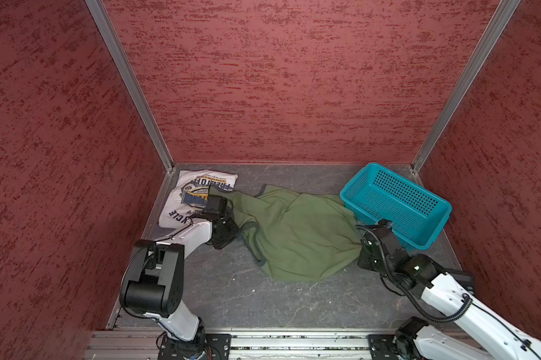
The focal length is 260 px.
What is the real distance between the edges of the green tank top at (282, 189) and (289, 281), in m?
0.373
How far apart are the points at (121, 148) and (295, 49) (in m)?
0.690
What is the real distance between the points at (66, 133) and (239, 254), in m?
0.621
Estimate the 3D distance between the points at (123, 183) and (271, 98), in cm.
62.1
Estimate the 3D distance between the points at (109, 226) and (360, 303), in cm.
85.7
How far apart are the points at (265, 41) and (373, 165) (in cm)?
64.0
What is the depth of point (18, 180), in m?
0.555
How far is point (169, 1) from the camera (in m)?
0.761
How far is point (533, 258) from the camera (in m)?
0.696
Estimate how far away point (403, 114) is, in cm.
105.7
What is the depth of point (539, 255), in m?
0.677
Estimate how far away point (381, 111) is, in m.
1.052
